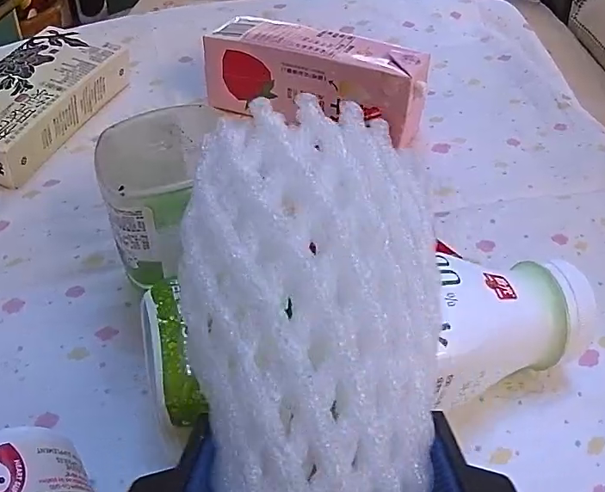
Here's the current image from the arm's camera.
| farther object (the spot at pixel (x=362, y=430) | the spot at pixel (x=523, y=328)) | The spot at pixel (x=523, y=328). |
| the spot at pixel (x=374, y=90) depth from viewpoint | 10.4 inches. |
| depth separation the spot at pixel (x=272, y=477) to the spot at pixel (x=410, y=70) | 6.4 inches. |
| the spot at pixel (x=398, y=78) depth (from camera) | 10.0 inches. |
